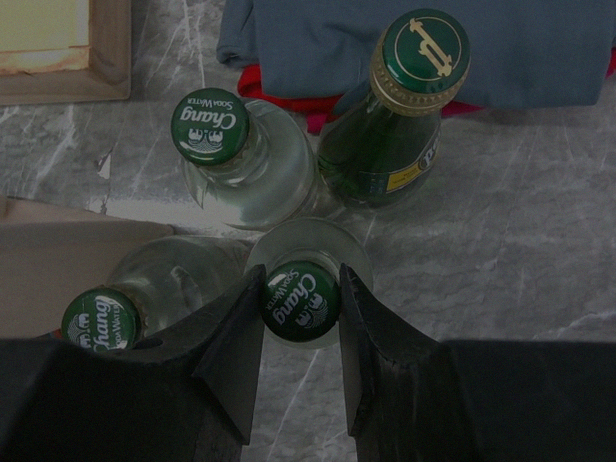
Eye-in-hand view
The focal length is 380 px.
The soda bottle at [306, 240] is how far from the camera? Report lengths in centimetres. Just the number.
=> 16.8
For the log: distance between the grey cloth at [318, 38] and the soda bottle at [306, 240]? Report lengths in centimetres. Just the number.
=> 14.9
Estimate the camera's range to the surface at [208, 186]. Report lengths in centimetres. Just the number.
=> 16.3
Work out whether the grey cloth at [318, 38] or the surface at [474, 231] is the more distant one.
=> surface at [474, 231]
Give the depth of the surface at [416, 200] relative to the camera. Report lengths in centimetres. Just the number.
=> 29.0
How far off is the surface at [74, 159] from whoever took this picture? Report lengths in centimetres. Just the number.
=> 30.1
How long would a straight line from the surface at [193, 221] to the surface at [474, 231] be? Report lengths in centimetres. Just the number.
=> 21.6
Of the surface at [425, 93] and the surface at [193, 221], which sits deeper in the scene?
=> surface at [193, 221]
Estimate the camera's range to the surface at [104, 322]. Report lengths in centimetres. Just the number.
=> 12.4
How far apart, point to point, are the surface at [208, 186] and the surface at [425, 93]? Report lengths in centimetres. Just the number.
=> 9.8
